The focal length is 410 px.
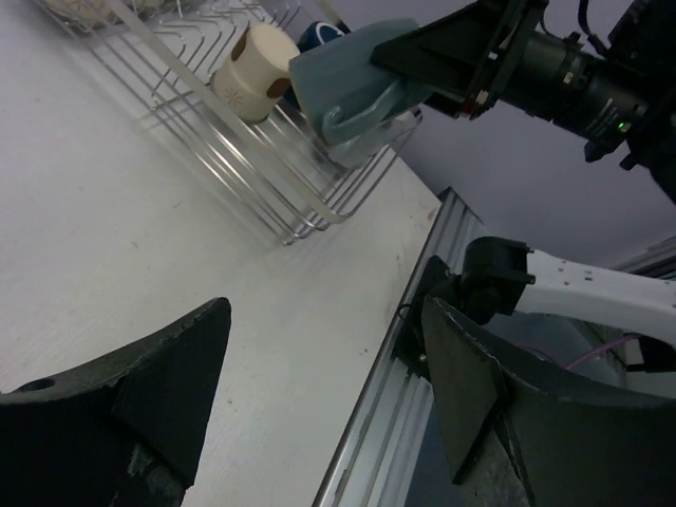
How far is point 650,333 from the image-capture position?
0.439 metres

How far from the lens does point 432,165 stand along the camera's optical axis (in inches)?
29.98

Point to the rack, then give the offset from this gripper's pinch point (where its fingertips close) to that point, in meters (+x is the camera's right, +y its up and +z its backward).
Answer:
[242, 180], offset (-0.109, 0.112, -0.323)

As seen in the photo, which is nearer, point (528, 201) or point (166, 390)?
point (166, 390)

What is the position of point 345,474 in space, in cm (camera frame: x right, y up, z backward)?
(0.1, -21.1, -39.7)

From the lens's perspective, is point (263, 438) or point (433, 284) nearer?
point (263, 438)

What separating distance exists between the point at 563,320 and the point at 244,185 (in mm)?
670

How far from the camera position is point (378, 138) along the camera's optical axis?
538mm

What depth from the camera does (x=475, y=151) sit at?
2.351 ft

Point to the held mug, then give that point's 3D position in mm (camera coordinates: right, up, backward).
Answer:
(350, 90), at (4, 133, -327)

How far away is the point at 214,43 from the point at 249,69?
6.16 inches

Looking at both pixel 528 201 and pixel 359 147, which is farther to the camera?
pixel 528 201

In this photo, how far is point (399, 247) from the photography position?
0.611m

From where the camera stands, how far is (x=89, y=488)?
70 mm

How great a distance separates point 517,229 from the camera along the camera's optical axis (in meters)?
0.776

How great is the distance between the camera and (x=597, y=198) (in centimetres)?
68.7

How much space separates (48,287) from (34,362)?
0.056 metres

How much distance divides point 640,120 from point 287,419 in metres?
0.378

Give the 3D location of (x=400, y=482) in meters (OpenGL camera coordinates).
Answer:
(0.059, -0.237, -0.430)
